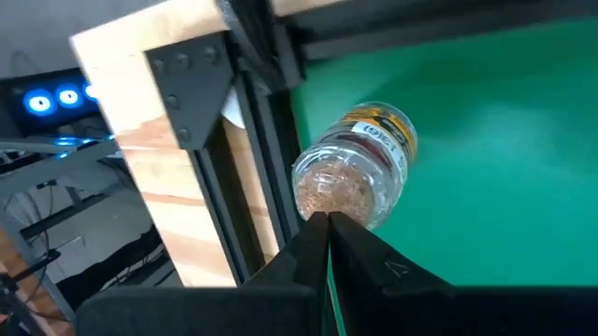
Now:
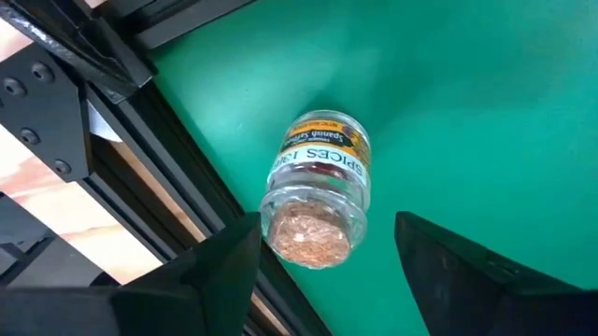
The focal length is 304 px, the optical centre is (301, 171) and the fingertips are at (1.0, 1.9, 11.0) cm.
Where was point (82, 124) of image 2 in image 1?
[219, 104]
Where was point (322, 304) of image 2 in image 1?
out of view
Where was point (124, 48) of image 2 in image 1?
[290, 52]
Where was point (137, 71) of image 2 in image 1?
[290, 73]
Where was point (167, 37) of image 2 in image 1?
[327, 53]
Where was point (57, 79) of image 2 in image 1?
[220, 64]
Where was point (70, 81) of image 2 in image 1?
[230, 68]
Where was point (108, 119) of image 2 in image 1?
[243, 107]
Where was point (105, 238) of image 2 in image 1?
[178, 208]
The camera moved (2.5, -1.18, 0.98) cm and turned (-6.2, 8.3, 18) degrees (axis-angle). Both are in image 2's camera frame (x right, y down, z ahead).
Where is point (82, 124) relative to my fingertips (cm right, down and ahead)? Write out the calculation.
Same point in image 1: (219, 104)
Lens distortion: small
With the camera's turn undone = (219, 104) rotated by (6.2, -8.3, -18) degrees = (143, 103)
Parallax in x = 143 - 82 = 61 px
Pixels from centre = 143 - 301 = -158 px
Depth = (focal length * move right - pixels from centre * move ahead) / parallax = (304 * 2.5 - (-158) * 0.98) / 61 = (760 - (-154.84)) / 61 = 914.84 / 61 = 15.0 cm
Right of the camera: about -11.0 cm
Down from the camera: about -2.3 cm
Offset = (right, down, depth) - fingertips = (-11.0, -2.3, 15.0) - (1.0, 1.9, 11.0) = (-12.0, -4.2, 4.0) cm
Between the fingers? no
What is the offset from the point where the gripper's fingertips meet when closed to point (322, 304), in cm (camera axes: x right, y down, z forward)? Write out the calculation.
Same point in image 1: out of view, so can't triangulate
Depth: about 25.4 cm
Right of the camera: about 1.8 cm
Down from the camera: about 11.3 cm
Offset = (right, down, depth) - fingertips = (1.8, 11.3, 25.4) - (1.0, 1.9, 11.0) = (0.8, 9.4, 14.4) cm
Between the fingers? no
